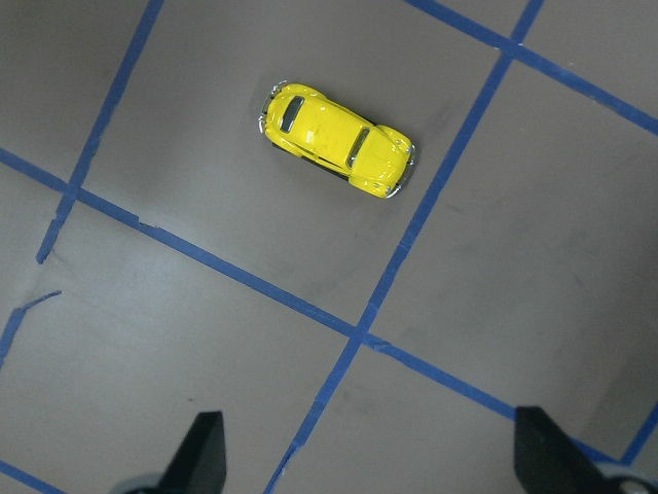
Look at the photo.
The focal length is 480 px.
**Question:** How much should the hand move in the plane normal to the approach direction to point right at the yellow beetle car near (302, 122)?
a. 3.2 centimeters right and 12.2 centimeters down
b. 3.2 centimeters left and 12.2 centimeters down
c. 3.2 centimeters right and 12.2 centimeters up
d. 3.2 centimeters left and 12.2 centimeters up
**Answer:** d

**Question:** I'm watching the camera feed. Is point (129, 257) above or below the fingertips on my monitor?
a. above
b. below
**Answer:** a

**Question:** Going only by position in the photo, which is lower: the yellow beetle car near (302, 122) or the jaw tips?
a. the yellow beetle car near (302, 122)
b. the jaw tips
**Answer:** b

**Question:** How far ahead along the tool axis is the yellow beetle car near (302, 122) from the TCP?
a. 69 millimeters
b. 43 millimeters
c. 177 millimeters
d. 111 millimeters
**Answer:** c

